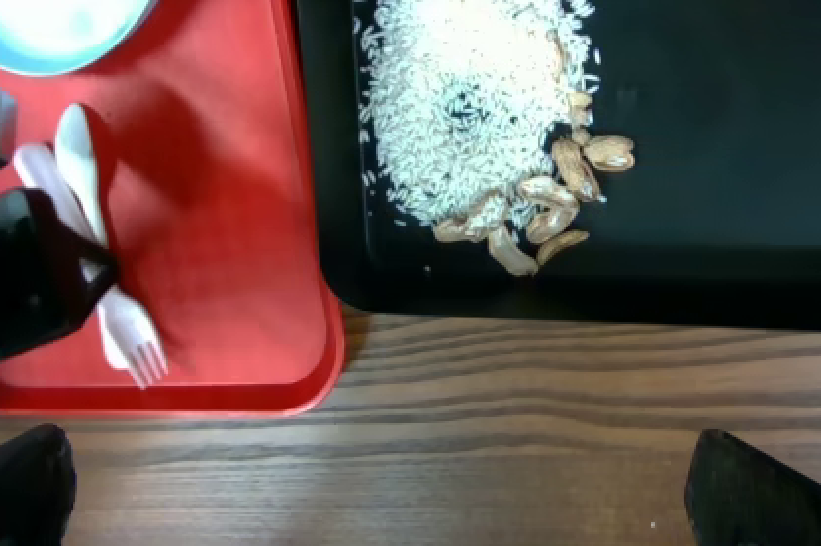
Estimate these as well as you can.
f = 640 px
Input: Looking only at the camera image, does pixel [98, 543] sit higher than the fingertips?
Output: No.
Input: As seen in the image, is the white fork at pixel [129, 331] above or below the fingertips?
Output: The white fork at pixel [129, 331] appears above the fingertips in the image.
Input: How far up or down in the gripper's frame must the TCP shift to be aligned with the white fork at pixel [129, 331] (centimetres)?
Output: It's 14.3 centimetres down in the gripper's frame.
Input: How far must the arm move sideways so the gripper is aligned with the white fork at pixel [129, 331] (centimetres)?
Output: My estimate is 14.9 centimetres to the left.
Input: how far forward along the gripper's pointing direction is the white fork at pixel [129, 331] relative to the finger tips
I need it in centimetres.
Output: 24.4 centimetres ahead.
